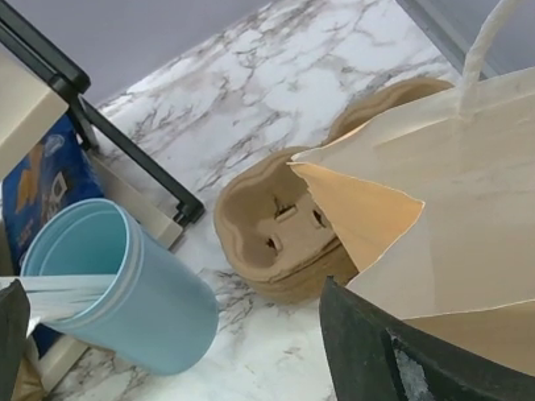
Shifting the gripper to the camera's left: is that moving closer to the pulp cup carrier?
no
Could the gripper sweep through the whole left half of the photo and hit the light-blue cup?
yes
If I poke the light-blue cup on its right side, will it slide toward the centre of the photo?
no
